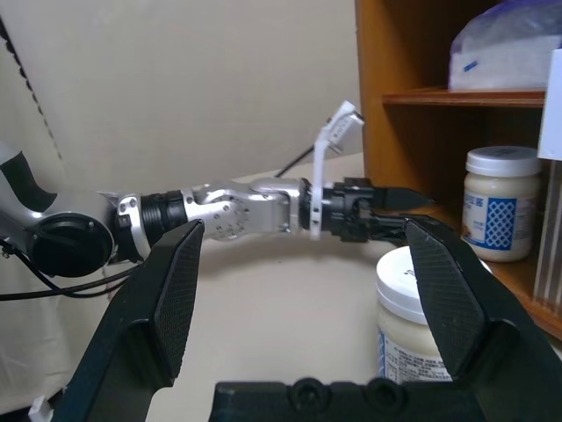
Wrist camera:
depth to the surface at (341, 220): 33 centimeters
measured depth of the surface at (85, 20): 83 centimeters
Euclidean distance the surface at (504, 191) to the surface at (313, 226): 16 centimeters
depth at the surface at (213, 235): 34 centimeters
